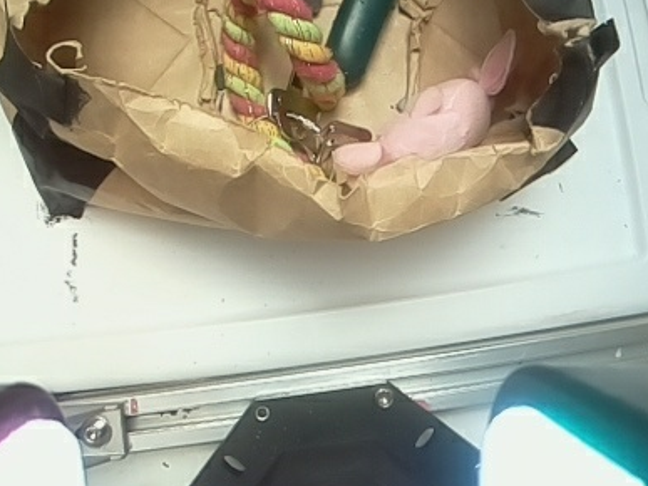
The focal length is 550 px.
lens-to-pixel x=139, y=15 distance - 282 millimetres
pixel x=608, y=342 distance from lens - 317 millimetres
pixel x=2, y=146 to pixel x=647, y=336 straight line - 373 millimetres
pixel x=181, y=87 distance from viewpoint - 282 millimetres
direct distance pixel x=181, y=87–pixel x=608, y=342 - 271 millimetres
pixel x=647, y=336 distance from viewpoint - 320 millimetres
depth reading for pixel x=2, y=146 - 282 millimetres
